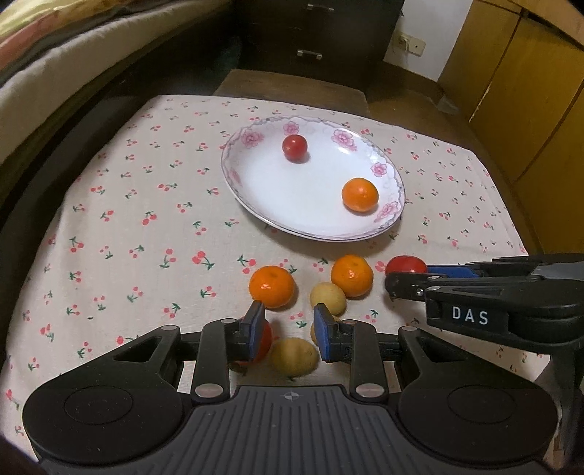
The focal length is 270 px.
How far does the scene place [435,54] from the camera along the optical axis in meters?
1.016

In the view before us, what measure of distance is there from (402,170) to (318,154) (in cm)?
11.9

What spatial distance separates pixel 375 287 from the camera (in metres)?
0.231

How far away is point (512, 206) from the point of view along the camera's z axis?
0.683 m

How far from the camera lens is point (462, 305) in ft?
0.337

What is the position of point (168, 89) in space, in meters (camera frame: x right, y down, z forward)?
(-0.232, -0.299, 0.419)

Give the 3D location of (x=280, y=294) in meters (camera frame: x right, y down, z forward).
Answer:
(-0.007, 0.034, 0.193)

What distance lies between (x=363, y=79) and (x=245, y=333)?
109.4cm

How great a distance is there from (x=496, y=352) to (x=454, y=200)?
0.673 feet

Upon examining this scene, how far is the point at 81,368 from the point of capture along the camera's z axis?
0.185ft

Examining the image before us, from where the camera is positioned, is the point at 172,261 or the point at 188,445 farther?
the point at 172,261

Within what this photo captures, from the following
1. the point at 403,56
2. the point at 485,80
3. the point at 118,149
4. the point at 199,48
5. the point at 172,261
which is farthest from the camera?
the point at 403,56

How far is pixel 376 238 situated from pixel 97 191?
29.3 cm

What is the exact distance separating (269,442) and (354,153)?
313mm

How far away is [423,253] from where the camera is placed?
10.27 inches

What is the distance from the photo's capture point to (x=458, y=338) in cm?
21.4

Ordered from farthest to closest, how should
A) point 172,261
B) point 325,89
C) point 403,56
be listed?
point 403,56 → point 325,89 → point 172,261

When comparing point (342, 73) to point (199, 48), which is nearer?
point (199, 48)

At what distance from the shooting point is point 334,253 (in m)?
0.243

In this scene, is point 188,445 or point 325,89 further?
point 325,89

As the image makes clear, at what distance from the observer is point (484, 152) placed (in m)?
0.827

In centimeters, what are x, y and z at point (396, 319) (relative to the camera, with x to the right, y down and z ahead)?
(9.1, 6.3, 21.7)
